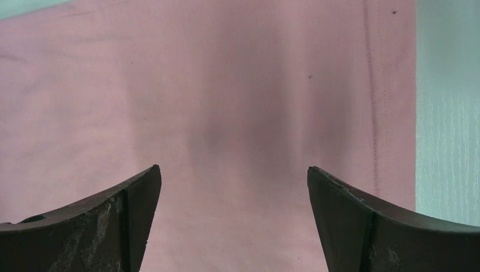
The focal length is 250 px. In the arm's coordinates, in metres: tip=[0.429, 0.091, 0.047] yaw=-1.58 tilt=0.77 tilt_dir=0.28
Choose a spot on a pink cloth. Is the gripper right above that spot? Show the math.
Pink cloth: at (239, 92)
Going straight down, the gripper lands at: (244, 161)
Error right in the image ≈ -0.003 m
Error up in the image ≈ 0.049 m
Image right, in the arm's axes = (cos(yaw), sin(yaw)) = (cos(-1.58), sin(-1.58)) = (-0.009, -1.000)
Image up, in the arm's axes = (-sin(yaw), cos(yaw)) = (1.000, -0.009)
Move = error right × image right + error up × image up = -0.003 × (-0.009, -1.000) + 0.049 × (1.000, -0.009) = (0.049, 0.003) m
Goal = tip + move = (0.429, 0.091) + (0.049, 0.003) = (0.478, 0.094) m
Distance to move = √(0.049² + 0.003²) = 0.049 m
Lined up (within 0.02 m)? 0.049 ≥ 0.02, so no
